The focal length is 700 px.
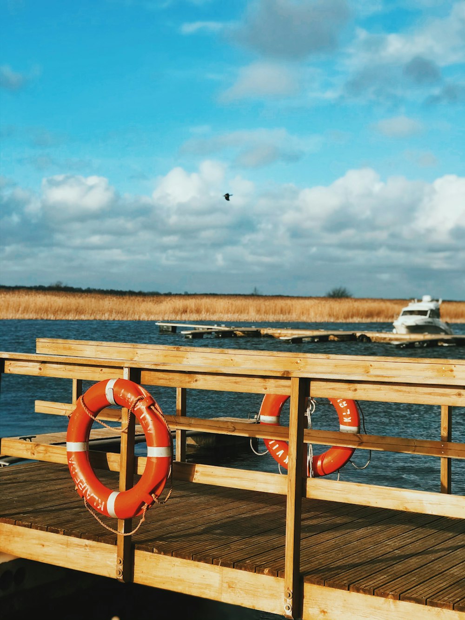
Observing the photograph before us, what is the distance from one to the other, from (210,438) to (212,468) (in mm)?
5347

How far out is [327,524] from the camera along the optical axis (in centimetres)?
437

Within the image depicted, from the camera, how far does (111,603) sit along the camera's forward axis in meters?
4.75

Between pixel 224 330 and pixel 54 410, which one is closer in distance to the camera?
pixel 54 410

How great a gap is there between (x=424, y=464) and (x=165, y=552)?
645 cm

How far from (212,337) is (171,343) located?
3.21 meters

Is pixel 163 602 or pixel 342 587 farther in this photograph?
pixel 163 602

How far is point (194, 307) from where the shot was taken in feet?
140

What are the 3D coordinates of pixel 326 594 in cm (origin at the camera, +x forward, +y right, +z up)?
(332, 45, -136)

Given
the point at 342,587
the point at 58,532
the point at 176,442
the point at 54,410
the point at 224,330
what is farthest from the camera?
the point at 224,330

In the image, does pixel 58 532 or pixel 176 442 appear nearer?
pixel 58 532

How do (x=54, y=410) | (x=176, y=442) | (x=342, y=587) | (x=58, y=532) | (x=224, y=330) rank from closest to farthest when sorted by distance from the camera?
(x=342, y=587) < (x=58, y=532) < (x=54, y=410) < (x=176, y=442) < (x=224, y=330)

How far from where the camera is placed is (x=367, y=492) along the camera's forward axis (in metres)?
3.26

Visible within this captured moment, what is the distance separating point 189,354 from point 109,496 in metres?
0.99

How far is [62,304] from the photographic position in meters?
35.4

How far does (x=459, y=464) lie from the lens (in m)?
9.54

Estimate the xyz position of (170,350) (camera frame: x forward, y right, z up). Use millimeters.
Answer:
(4387, -391, -255)

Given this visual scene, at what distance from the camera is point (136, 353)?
4.84m

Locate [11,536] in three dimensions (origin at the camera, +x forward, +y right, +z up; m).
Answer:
(4.18, -1.32, -1.36)

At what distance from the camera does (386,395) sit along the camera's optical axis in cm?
320

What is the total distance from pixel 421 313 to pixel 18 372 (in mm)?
31038

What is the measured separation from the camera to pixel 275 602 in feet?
11.2

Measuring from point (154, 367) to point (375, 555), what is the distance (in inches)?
61.4
